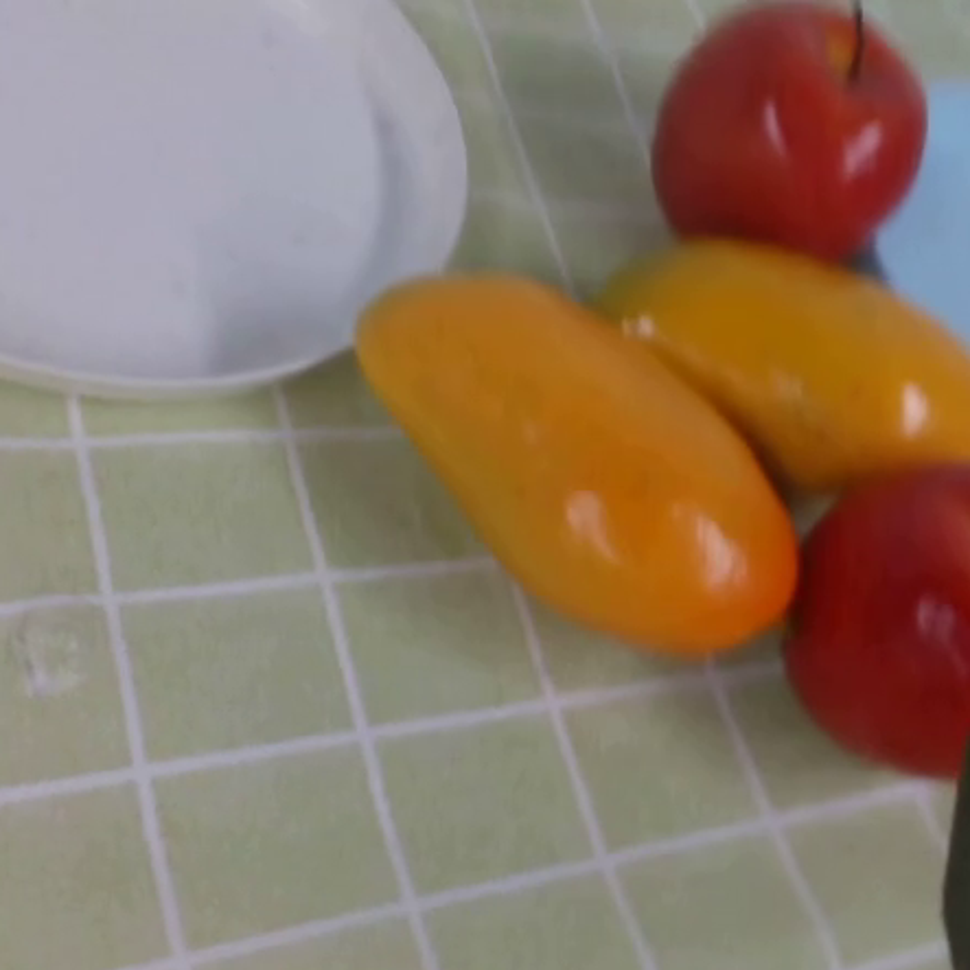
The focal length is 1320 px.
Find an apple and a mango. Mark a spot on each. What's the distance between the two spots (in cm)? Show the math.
Apple: pixel (962, 607), depth ≈ 29.2 cm
Mango: pixel (622, 502), depth ≈ 29.0 cm
Offset across the image ≈ 7.8 cm
Depth offset = 29.2 - 29.0 = 0.2 cm
Straight-line distance = sqrt(offset across the image^2 + depth offset^2) = sqrt(7.8^2 + 0.2^2) = 7.8 cm
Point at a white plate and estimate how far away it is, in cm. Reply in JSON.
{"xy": [141, 198], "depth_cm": 34.3}
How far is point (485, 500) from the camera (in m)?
0.298
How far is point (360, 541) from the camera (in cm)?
31.9
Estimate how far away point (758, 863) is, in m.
0.316
